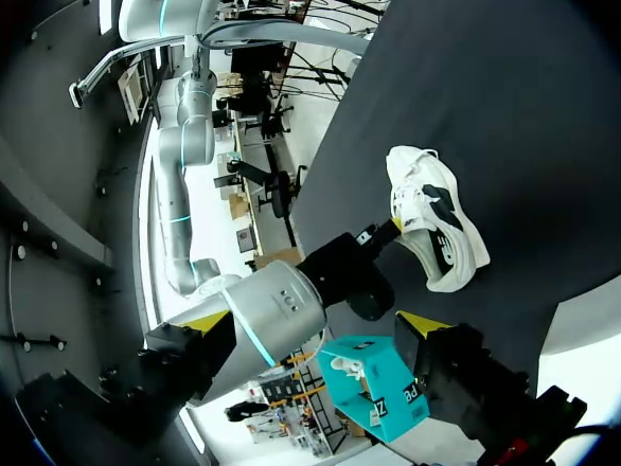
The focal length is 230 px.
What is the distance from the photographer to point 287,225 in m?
3.67

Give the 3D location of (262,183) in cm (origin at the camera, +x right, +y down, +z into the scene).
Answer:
(-58.1, -59.1, 260.7)

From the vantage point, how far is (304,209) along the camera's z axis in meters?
1.04

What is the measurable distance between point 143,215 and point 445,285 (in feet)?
12.37

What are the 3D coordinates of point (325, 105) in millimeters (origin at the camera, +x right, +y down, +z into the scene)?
(159, -1360, 2108)

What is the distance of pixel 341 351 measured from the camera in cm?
61.2

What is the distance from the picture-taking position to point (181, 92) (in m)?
0.56

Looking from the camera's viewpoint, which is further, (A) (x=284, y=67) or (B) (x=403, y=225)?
(A) (x=284, y=67)

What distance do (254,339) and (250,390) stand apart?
3.41m

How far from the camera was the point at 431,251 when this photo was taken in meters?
0.35

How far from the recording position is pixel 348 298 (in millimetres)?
273

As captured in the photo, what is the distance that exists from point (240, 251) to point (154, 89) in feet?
13.91

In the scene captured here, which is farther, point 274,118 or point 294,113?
point 274,118

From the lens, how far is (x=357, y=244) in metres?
0.27

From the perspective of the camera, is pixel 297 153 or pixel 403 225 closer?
pixel 403 225

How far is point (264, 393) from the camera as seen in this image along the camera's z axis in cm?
227.1

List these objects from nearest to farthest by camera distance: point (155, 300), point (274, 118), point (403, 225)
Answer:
1. point (403, 225)
2. point (155, 300)
3. point (274, 118)

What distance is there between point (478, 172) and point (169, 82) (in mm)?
6341

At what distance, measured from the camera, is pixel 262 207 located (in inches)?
143.53

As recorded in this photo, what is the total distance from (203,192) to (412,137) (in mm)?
3836

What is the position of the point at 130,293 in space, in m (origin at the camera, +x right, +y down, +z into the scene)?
(-2.556, 0.870, 2.334)

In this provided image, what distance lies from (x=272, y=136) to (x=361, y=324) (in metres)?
3.88

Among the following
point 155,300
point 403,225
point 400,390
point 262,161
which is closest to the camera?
point 403,225
